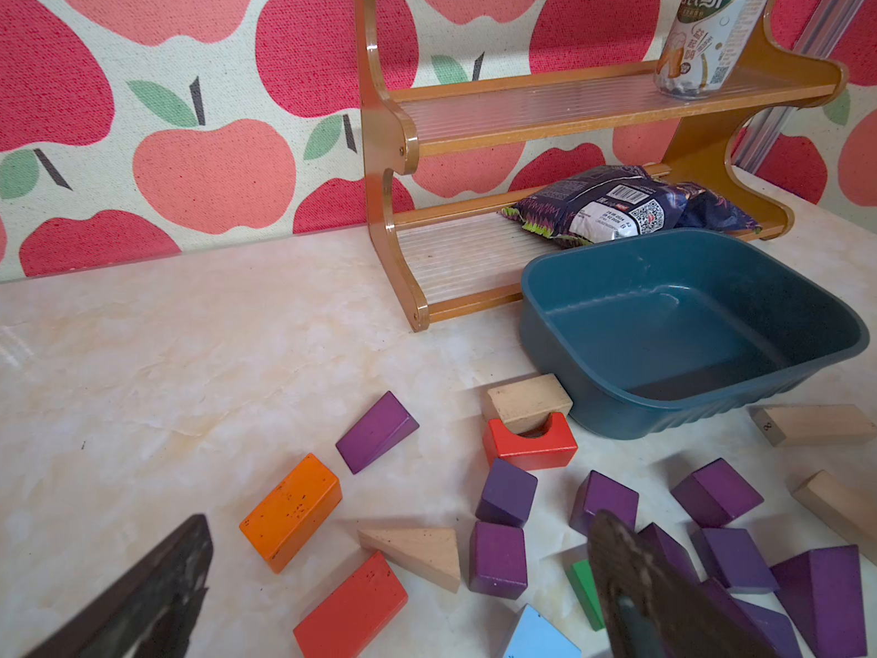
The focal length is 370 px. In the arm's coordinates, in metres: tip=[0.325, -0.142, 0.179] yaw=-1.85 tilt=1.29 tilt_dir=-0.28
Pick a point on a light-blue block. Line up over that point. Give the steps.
Light-blue block: pixel (532, 631)
Spot straight below the gripper: (397, 646)
Error right in the picture ≈ 0.070 m
Error up in the picture ≈ 0.000 m
Picture right, in the arm's axes = (cos(yaw), sin(yaw)) = (cos(-1.85), sin(-1.85)) = (-0.276, -0.961)
Picture up, in the arm's axes = (-sin(yaw), cos(yaw)) = (0.961, -0.276)
Move = error right · picture right + error up · picture up = 0.070 · (-0.276, -0.961) + 0.000 · (0.961, -0.276) = (-0.019, -0.067) m
Goal = tip + move = (0.325, -0.142) + (-0.019, -0.067) = (0.306, -0.209) m
Distance to move = √((-0.019)² + (-0.067)²) = 0.070 m
Lined up already (within 0.02 m)? 0.070 ≥ 0.02, so no
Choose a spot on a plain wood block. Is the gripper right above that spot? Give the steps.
Plain wood block: pixel (421, 550)
Spot straight below the gripper: (397, 646)
Error right in the picture ≈ 0.015 m
Error up in the picture ≈ 0.036 m
Picture right, in the arm's axes = (cos(yaw), sin(yaw)) = (cos(-1.85), sin(-1.85)) = (-0.276, -0.961)
Picture up, in the arm's axes = (-sin(yaw), cos(yaw)) = (0.961, -0.276)
Move = error right · picture right + error up · picture up = 0.015 · (-0.276, -0.961) + 0.036 · (0.961, -0.276) = (0.030, -0.024) m
Goal = tip + move = (0.325, -0.142) + (0.030, -0.024) = (0.355, -0.166) m
Distance to move = √(0.030² + (-0.024)²) = 0.038 m
Lined up (within 0.02 m)? 0.038 ≥ 0.02, so no
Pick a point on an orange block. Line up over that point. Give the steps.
Orange block: pixel (285, 520)
Spot straight below the gripper: (397, 646)
Error right in the picture ≈ -0.068 m
Error up in the picture ≈ 0.053 m
Picture right, in the arm's axes = (cos(yaw), sin(yaw)) = (cos(-1.85), sin(-1.85)) = (-0.276, -0.961)
Picture up, in the arm's axes = (-sin(yaw), cos(yaw)) = (0.961, -0.276)
Move = error right · picture right + error up · picture up = -0.068 · (-0.276, -0.961) + 0.053 · (0.961, -0.276) = (0.070, 0.051) m
Goal = tip + move = (0.325, -0.142) + (0.070, 0.051) = (0.395, -0.091) m
Distance to move = √(0.070² + 0.051²) = 0.087 m
Lined up already (within 0.02 m)? 0.087 ≥ 0.02, so no
